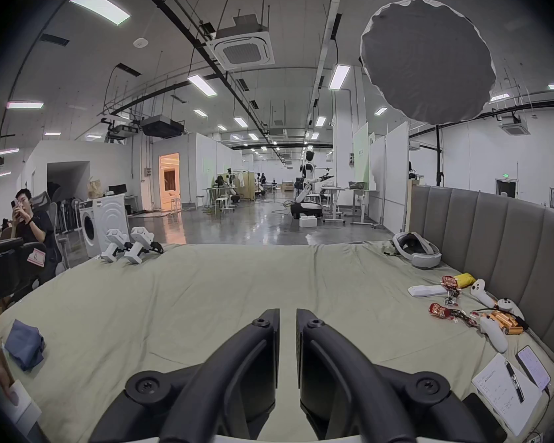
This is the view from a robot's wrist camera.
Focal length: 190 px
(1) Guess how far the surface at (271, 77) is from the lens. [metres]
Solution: 5.48 meters.
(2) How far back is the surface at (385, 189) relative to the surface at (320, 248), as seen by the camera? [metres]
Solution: 2.14 meters.
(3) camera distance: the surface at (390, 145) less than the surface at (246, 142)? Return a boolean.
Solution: True
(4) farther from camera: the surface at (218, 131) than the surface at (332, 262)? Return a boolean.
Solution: True
